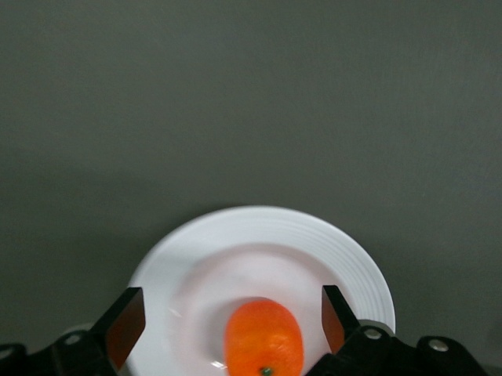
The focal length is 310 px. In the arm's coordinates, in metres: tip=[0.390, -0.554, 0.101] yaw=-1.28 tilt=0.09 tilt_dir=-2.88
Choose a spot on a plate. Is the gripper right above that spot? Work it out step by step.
Plate: at (234, 256)
Where the gripper would land: (240, 250)
Error right in the picture ≈ -0.007 m
Error up in the picture ≈ -0.008 m
Picture right, in the arm's axes = (cos(yaw), sin(yaw)) = (cos(-1.28), sin(-1.28)) = (0.287, -0.958)
Picture up, in the arm's axes = (-sin(yaw), cos(yaw)) = (0.958, 0.287)
Move = error right · picture right + error up · picture up = -0.007 · (0.287, -0.958) + (-0.008) · (0.958, 0.287) = (-0.010, 0.004) m
Target = tip + move = (0.390, -0.554) + (-0.010, 0.004) = (0.380, -0.550) m
Distance to move = √((-0.010)² + 0.004²) = 0.011 m
Lined up (within 0.02 m)? 0.011 < 0.02, so yes
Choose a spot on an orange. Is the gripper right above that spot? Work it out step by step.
Orange: at (263, 346)
Where the gripper would land: (240, 250)
Error right in the picture ≈ 0.016 m
Error up in the picture ≈ -0.054 m
Picture right, in the arm's axes = (cos(yaw), sin(yaw)) = (cos(-1.28), sin(-1.28)) = (0.287, -0.958)
Picture up, in the arm's axes = (-sin(yaw), cos(yaw)) = (0.958, 0.287)
Move = error right · picture right + error up · picture up = 0.016 · (0.287, -0.958) + (-0.054) · (0.958, 0.287) = (-0.047, -0.031) m
Target = tip + move = (0.390, -0.554) + (-0.047, -0.031) = (0.343, -0.585) m
Distance to move = √((-0.047)² + (-0.031)²) = 0.056 m
Lined up (within 0.02 m)? 0.056 ≥ 0.02, so no
